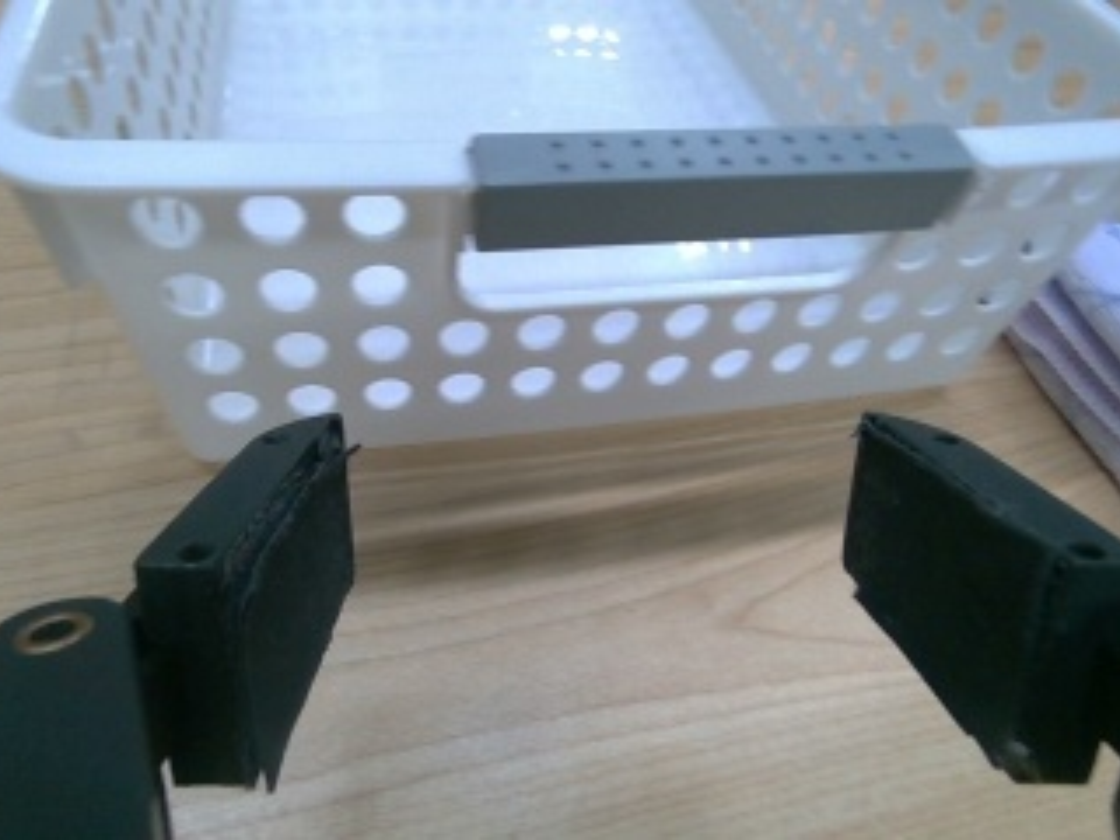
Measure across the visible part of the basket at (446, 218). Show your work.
Real size: about 19.3 cm
Opposite edges: (40, 229), (1090, 229)
Size in the image = 1090 - 40 = 1050 px
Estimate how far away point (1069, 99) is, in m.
0.164
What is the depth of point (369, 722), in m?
0.136
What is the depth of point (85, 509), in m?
0.155
